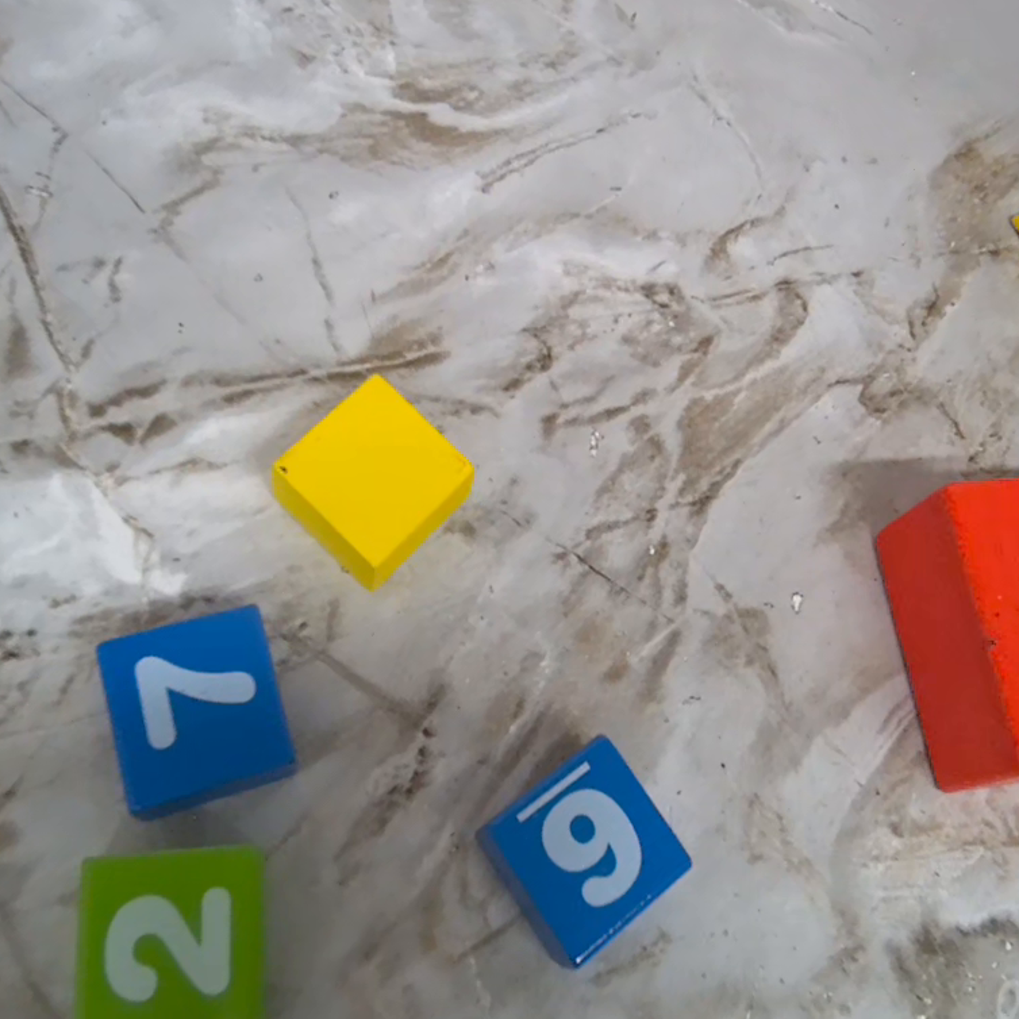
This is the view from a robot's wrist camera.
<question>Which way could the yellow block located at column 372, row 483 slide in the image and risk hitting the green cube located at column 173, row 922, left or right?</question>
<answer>left</answer>
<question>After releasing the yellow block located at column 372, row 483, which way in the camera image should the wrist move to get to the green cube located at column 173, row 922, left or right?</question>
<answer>left</answer>
